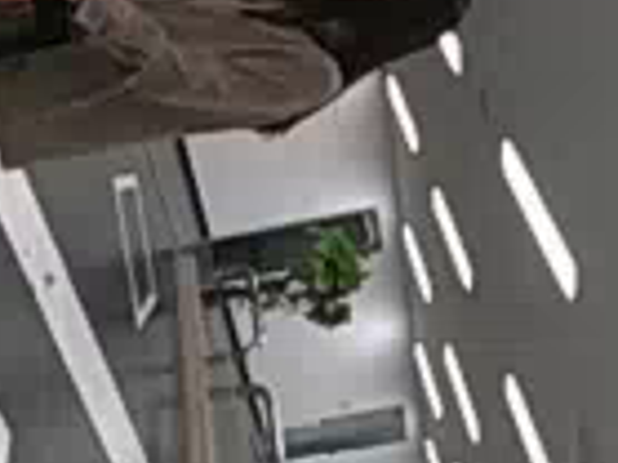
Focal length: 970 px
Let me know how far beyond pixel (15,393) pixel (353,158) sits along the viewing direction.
707 cm

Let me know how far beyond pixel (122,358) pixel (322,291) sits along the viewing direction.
405 cm

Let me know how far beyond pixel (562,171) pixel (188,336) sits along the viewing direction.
294 cm

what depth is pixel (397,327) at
1072 cm

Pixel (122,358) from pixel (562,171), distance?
285 cm

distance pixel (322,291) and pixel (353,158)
167 cm

